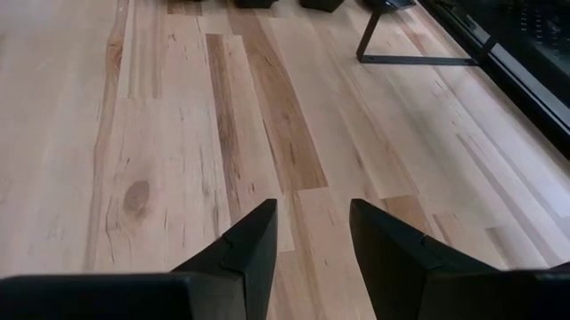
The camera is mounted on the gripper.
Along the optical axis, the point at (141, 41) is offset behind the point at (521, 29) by 12.1 cm.
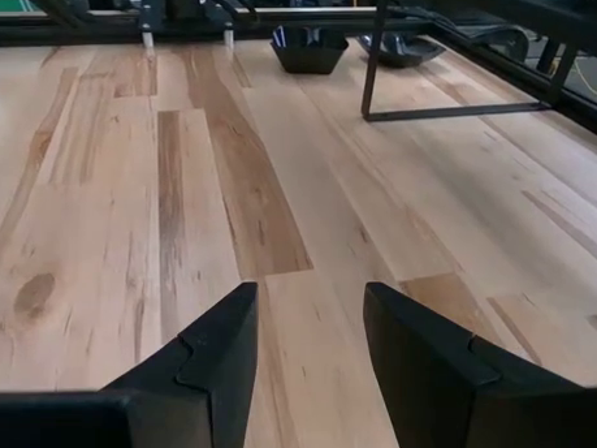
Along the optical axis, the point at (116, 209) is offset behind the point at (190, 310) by 6.2 cm.
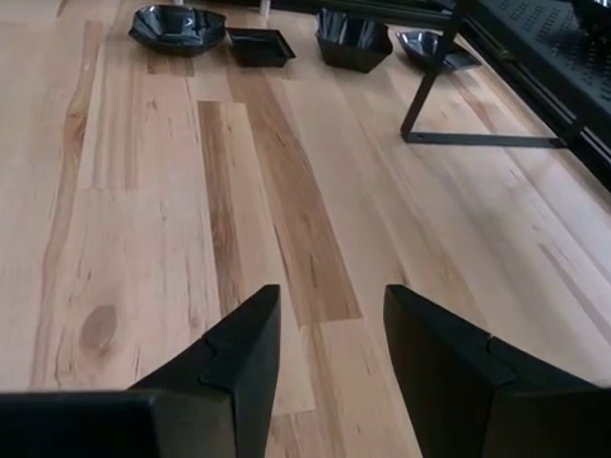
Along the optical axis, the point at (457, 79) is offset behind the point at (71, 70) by 15.8 cm.
